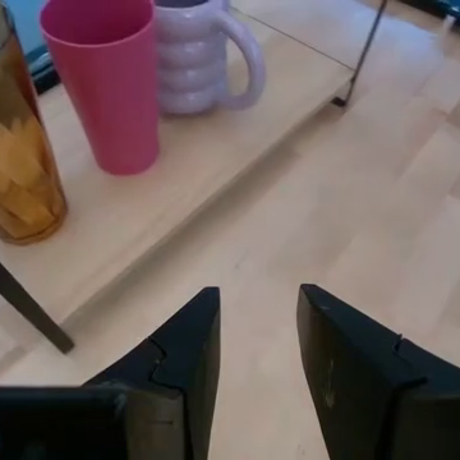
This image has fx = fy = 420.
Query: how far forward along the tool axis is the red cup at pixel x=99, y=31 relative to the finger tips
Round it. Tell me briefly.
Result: About 23 centimeters along the axis.
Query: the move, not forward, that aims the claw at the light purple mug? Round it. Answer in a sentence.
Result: I'd say 2 centimeters to the left and 10 centimeters up.
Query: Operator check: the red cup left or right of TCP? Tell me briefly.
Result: Looks like left.
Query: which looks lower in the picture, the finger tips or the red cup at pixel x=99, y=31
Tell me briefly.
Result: In the picture, the finger tips appear lower than the red cup at pixel x=99, y=31.
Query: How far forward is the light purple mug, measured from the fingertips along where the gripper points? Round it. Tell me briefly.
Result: About 26 centimeters, forward only.
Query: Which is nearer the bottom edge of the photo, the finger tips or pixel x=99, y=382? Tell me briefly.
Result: Pixel x=99, y=382 is nearer the bottom of the photo than the finger tips.
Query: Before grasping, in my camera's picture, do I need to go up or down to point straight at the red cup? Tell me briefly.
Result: Up, in the image.
